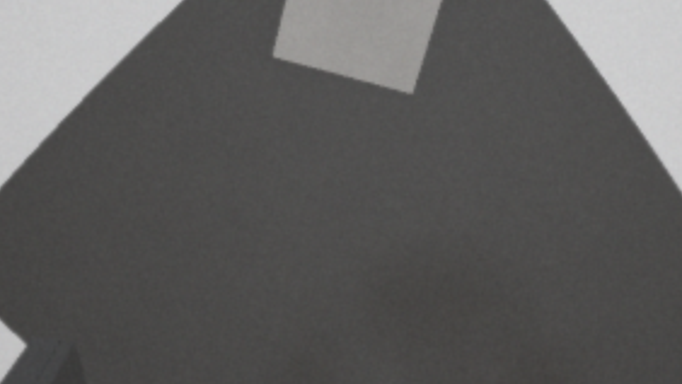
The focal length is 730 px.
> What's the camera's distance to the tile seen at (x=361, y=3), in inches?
Maybe 13.7 in.
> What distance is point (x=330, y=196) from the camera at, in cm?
Its depth is about 40.2 cm.
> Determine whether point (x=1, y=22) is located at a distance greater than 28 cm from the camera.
Yes
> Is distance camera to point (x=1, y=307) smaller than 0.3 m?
No
